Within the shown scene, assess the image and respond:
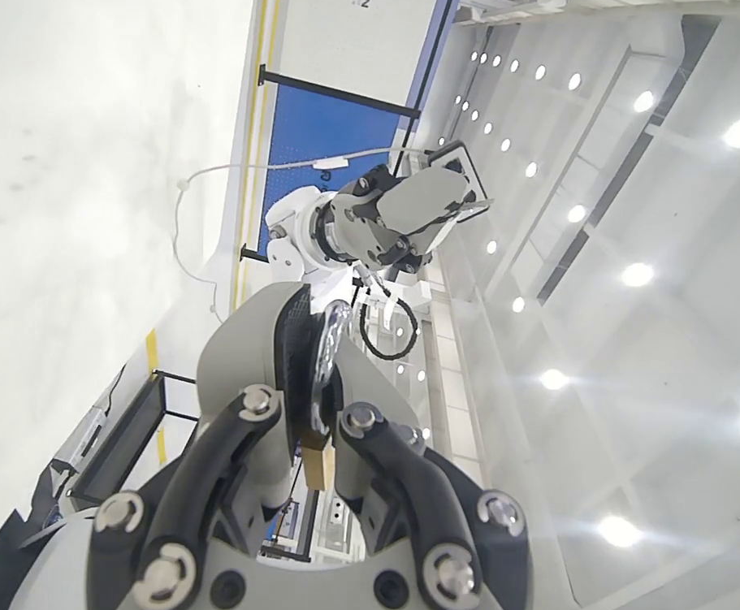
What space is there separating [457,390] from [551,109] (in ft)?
19.08

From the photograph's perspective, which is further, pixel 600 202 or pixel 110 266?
pixel 600 202

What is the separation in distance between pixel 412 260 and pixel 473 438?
8.34 metres

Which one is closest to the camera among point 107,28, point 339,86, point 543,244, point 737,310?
point 107,28

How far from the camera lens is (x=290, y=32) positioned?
251.2cm

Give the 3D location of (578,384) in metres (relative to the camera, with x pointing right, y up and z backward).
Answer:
(3.334, -1.281, -6.518)

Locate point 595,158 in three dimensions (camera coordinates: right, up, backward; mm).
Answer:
(3781, 2460, -6963)

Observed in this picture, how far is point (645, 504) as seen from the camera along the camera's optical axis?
5.43m

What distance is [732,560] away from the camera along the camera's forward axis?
4.17 metres

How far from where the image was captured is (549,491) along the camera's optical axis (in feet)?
21.71

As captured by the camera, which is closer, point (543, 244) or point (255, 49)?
point (255, 49)

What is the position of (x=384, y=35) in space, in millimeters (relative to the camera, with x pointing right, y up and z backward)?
(93, 1698, -2482)

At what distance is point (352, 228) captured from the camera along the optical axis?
0.32m

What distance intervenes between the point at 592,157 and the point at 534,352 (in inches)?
137.83

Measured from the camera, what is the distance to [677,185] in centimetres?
549.1

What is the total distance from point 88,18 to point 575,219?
804.5cm

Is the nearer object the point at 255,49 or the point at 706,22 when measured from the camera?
the point at 255,49

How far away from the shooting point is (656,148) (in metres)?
5.82

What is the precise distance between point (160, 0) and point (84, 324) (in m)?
0.27

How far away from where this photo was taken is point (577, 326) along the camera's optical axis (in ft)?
22.52

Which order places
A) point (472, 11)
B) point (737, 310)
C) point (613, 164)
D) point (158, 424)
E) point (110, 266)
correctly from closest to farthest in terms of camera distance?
point (110, 266), point (158, 424), point (737, 310), point (613, 164), point (472, 11)

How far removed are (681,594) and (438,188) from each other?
659.2 centimetres

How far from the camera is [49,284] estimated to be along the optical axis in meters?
0.24
